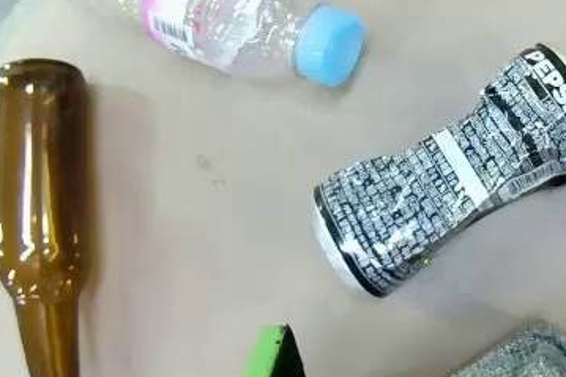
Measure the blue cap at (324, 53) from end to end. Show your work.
Real size ≈ 3.1 cm
Opposite edges: (312, 79), (345, 12)
Apparent size = √((345 - 312)² + (79 - 12)²) = 75 px
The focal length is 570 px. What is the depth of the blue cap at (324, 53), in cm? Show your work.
Depth = focal length · real size / apparent size = 570 · 3.1 / 75 = 23.6 cm
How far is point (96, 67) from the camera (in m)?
0.29
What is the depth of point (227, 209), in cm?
26.2
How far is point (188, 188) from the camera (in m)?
0.27
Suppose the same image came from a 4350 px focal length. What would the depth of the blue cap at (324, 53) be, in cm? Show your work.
Depth = focal length · real size / apparent size = 4350 · 3.1 / 75 = 179.8 cm
